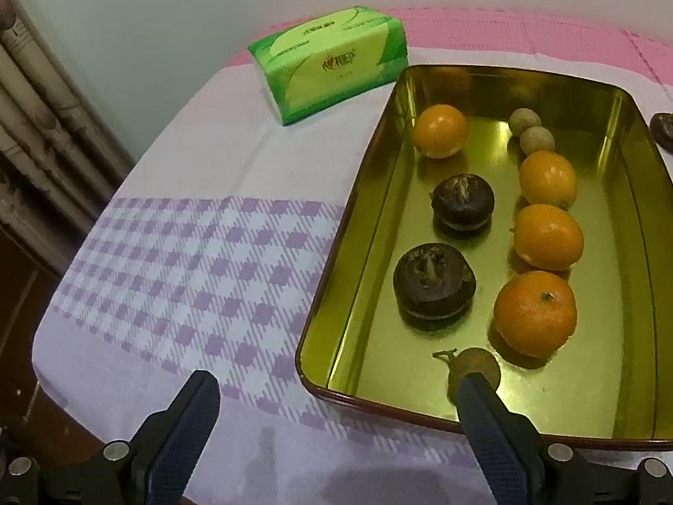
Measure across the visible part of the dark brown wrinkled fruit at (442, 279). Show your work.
True size ≈ 3.9 cm
Opposite edges: (396, 298), (470, 268)
Size in pixels = √((470 − 396)² + (298 − 268)²) = 80 px
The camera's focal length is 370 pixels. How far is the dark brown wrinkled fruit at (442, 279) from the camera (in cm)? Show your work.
Distance from the camera = focal length × true size ÷ size in pixels = 370 × 3.9 ÷ 80 = 18.0 cm
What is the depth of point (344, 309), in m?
0.184
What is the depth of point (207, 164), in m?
0.314
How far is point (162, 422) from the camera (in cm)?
8.1
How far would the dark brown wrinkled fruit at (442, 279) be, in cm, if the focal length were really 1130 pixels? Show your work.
Distance from the camera = focal length × true size ÷ size in pixels = 1130 × 3.9 ÷ 80 = 55.1 cm
